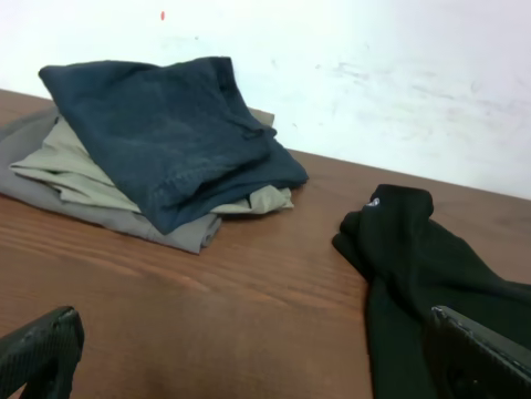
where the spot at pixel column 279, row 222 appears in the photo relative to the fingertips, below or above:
above
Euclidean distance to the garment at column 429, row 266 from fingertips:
11.6 inches
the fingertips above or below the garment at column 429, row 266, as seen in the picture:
below
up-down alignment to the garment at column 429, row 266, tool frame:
down 5.2 inches
